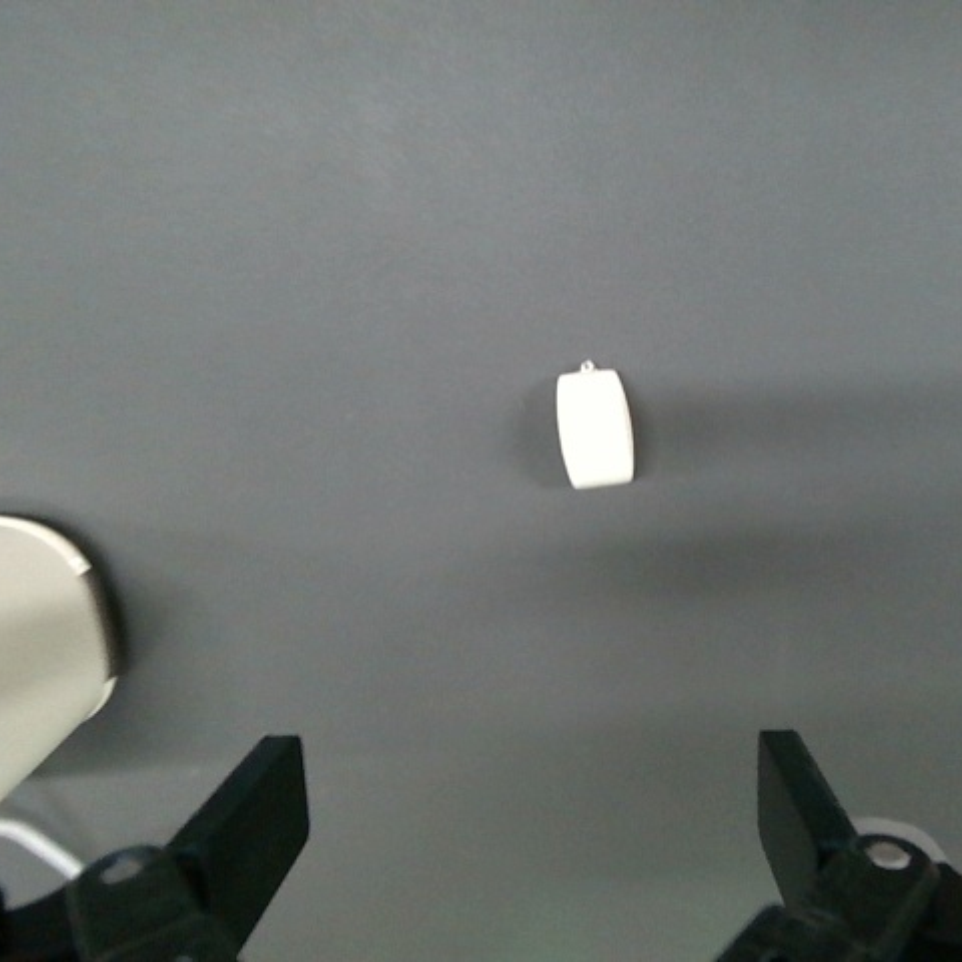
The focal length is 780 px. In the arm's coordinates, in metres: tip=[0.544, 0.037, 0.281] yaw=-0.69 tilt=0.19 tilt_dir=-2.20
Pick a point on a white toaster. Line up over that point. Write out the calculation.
White toaster: at (7, 672)
Where the gripper would land: (558, 459)
Offset right in the picture: about -0.268 m
Offset up in the picture: about -0.077 m
Picture right, in the arm's axes = (cos(yaw), sin(yaw)) = (cos(-0.69), sin(-0.69)) = (0.771, -0.637)
Picture up, in the arm's axes = (-sin(yaw), cos(yaw)) = (0.637, 0.771)
Move = offset right * picture right + offset up * picture up = -0.268 * (0.771, -0.637) + (-0.077) * (0.637, 0.771) = (-0.256, 0.111) m
Target = tip + move = (0.544, 0.037) + (-0.256, 0.111) = (0.288, 0.148) m
Distance to move = sqrt((-0.256)^2 + 0.111^2) = 0.279 m
Already lined up (within 0.02 m)? 0.279 >= 0.02, so no
